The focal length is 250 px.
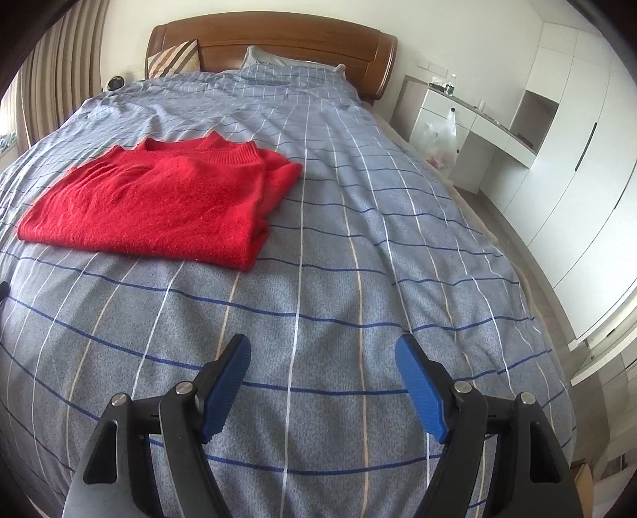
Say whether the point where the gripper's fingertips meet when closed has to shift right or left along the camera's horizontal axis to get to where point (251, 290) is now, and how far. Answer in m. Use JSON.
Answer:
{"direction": "left", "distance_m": 0.052}

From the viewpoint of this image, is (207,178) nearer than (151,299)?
No

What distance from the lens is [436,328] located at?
0.595 feet

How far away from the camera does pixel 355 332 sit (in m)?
0.166

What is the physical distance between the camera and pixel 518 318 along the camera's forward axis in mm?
201

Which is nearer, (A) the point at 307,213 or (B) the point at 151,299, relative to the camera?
(B) the point at 151,299

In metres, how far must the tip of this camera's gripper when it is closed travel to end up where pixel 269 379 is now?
0.040

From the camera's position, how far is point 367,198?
29.1cm

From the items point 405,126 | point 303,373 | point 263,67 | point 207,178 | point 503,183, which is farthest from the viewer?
point 503,183

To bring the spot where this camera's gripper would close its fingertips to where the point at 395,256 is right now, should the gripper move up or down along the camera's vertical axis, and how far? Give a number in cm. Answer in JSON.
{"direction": "up", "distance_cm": 5.3}

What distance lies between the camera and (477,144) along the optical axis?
1.654 meters

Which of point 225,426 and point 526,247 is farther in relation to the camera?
point 526,247

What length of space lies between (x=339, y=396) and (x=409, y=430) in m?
0.052

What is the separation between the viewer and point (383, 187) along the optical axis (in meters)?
0.311

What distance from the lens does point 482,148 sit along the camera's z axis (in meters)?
1.677

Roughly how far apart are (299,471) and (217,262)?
6.04 inches

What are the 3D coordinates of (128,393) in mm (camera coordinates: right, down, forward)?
(-115, 71, 98)

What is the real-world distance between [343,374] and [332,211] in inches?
7.00

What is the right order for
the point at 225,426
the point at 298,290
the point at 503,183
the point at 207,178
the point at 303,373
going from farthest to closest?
the point at 503,183 → the point at 207,178 → the point at 298,290 → the point at 303,373 → the point at 225,426

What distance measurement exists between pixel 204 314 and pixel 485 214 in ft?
7.599

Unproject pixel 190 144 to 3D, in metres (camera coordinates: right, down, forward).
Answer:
(-0.205, -0.201, 0.305)

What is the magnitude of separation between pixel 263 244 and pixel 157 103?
0.851m

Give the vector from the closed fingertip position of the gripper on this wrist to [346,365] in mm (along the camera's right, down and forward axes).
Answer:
(15, 23, 19)

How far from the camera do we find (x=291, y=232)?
22.7 cm

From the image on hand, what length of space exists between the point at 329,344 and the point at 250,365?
0.171ft

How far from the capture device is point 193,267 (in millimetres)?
172

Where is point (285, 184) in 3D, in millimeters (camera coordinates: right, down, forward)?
(-41, -101, 263)
